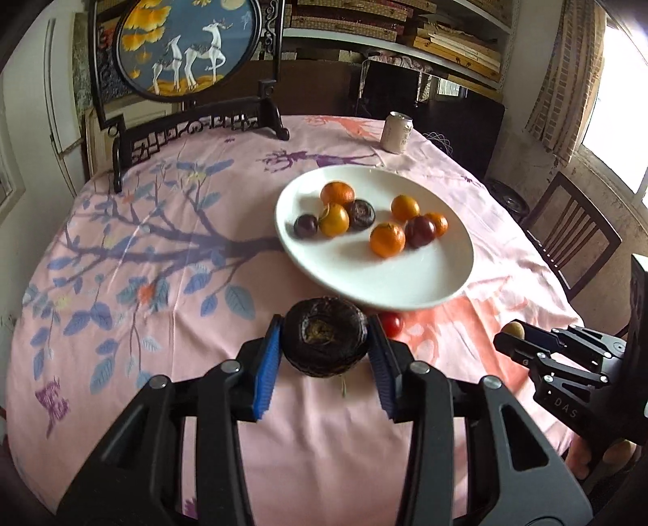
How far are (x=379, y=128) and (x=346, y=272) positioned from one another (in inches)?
21.89

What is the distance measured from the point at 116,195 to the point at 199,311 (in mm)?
334

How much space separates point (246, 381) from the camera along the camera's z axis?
7.2 centimetres

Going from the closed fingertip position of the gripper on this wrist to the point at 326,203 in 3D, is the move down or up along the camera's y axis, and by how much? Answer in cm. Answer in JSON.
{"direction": "up", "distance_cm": 10.4}

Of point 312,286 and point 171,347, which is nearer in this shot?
point 171,347

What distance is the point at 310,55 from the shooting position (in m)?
0.97

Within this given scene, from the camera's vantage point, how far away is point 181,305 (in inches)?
8.60

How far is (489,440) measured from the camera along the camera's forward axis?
1.64 inches

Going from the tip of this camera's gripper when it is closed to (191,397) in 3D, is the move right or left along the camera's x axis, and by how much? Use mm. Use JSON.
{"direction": "left", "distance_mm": 44}

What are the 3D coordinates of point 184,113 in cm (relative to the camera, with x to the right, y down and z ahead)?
(-28.5, -29.3, 38.8)

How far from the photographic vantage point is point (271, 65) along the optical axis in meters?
0.89

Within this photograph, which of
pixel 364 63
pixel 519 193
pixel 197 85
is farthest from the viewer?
pixel 519 193

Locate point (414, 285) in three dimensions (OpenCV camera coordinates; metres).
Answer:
(0.101, 0.033, 0.266)

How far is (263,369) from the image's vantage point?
0.08 metres

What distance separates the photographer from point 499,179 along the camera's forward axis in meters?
1.33

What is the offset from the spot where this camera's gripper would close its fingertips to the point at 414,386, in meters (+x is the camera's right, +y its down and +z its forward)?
(0.030, 0.008, -0.060)

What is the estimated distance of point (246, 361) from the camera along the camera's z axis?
0.08m

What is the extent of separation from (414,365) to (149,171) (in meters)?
0.52

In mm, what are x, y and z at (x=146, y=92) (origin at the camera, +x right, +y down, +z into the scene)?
(-338, -311, 302)

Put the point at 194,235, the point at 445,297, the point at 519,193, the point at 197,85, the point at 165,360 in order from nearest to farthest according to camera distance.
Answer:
the point at 165,360 < the point at 445,297 < the point at 194,235 < the point at 197,85 < the point at 519,193

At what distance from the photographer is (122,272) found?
0.761 feet

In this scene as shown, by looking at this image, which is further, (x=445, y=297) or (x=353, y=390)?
(x=445, y=297)

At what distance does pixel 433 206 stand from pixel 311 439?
1.120 feet

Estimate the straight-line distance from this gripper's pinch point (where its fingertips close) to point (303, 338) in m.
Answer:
0.03

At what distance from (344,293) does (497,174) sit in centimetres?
172.0

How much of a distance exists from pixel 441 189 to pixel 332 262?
11.80 inches
